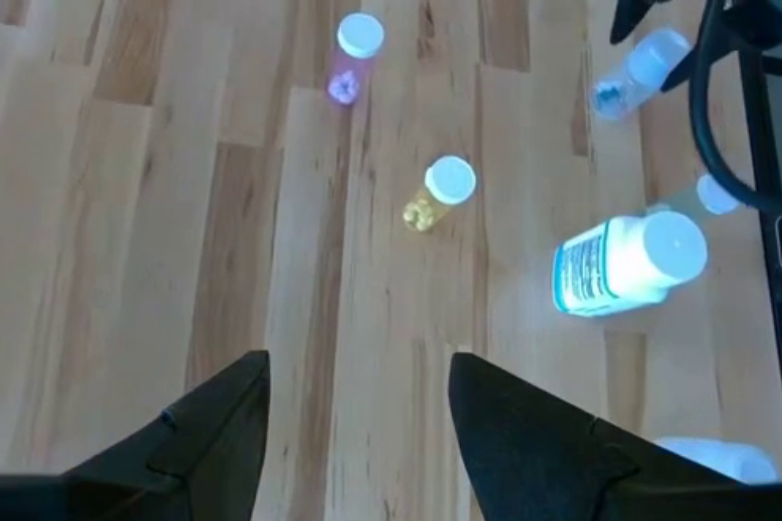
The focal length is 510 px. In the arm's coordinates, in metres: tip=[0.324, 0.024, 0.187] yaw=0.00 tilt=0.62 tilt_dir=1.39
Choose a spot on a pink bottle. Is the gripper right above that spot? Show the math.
Pink bottle: pixel (359, 32)
Going straight down, the gripper lands at: (296, 406)
Error right in the picture ≈ 0.029 m
Error up in the picture ≈ 0.210 m
Picture right, in the arm's axes = (cos(yaw), sin(yaw)) = (cos(0.00), sin(0.00)) = (1.000, 0.000)
Picture up, in the arm's axes = (-sin(yaw), cos(yaw)) = (0.000, 1.000)
Move = error right × picture right + error up × picture up = 0.029 × (1.000, 0.000) + 0.210 × (0.000, 1.000) = (0.029, 0.210) m
Target = tip + move = (0.324, 0.024) + (0.029, 0.210) = (0.353, 0.234) m
Distance to move = √(0.029² + 0.210²) = 0.212 m
Lined up (within 0.02 m)? 0.212 ≥ 0.02, so no
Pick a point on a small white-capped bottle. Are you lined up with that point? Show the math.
Small white-capped bottle: pixel (629, 86)
Going straight down, the gripper lands at: (296, 406)
Error right in the picture ≈ 0.227 m
Error up in the picture ≈ 0.217 m
Picture right, in the arm's axes = (cos(yaw), sin(yaw)) = (cos(0.00), sin(0.00)) = (1.000, 0.000)
Picture up, in the arm's axes = (-sin(yaw), cos(yaw)) = (0.000, 1.000)
Move = error right × picture right + error up × picture up = 0.227 × (1.000, 0.000) + 0.217 × (0.000, 1.000) = (0.227, 0.217) m
Target = tip + move = (0.324, 0.024) + (0.227, 0.217) = (0.551, 0.241) m
Distance to move = √(0.227² + 0.217²) = 0.314 m
Lined up (within 0.02 m)? 0.314 ≥ 0.02, so no
